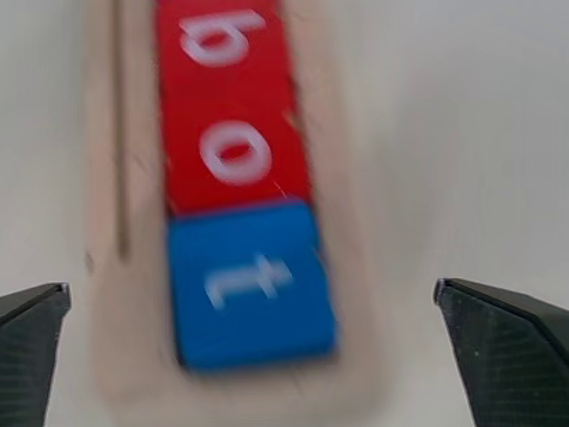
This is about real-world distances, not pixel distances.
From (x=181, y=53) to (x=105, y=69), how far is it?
0.02 meters

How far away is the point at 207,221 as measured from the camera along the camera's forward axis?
11.9 centimetres

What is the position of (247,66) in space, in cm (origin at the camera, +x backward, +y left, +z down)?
(-13.7, 0.9, -3.6)

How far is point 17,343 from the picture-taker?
0.07 meters

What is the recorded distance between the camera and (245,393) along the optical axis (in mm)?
118

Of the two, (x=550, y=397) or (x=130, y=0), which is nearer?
(x=550, y=397)

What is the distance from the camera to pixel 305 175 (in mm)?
126

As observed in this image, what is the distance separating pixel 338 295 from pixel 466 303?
0.114 feet

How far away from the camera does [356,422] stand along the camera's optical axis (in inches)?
4.72

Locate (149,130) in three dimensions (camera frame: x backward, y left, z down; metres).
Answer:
(-0.135, 0.034, -0.021)

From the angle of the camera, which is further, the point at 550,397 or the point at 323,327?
the point at 323,327

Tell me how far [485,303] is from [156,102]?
0.09 metres

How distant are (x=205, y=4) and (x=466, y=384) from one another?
110 millimetres

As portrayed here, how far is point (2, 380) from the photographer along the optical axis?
6.7 cm

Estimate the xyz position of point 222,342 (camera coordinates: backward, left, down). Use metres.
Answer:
(-0.111, 0.013, 0.027)

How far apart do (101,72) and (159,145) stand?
0.03 m

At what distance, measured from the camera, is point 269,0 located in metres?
0.14

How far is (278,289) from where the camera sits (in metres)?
0.11

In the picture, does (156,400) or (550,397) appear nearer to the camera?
(550,397)

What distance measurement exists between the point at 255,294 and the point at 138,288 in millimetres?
28

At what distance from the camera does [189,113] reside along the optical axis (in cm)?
13.2
